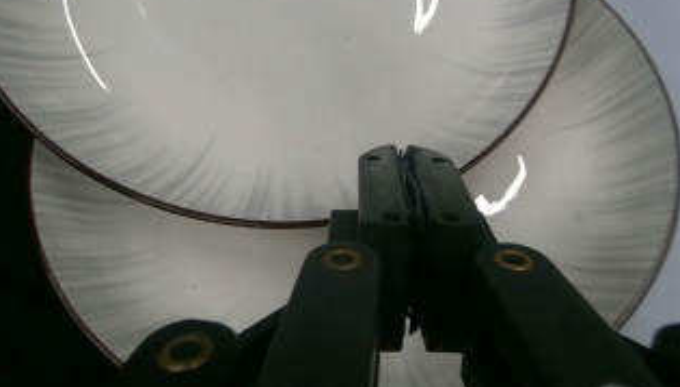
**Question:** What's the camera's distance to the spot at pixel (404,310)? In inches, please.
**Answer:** about 3.1 inches

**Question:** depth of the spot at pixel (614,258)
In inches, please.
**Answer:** about 4.6 inches

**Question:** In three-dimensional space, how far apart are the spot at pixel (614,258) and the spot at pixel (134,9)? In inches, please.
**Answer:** about 6.8 inches

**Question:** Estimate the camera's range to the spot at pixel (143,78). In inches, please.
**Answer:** about 6.6 inches

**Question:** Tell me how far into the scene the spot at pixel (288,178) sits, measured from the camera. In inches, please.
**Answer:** about 6.4 inches

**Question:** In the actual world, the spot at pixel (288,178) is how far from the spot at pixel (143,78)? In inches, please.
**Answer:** about 2.5 inches

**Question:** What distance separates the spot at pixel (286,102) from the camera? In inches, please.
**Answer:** about 6.8 inches

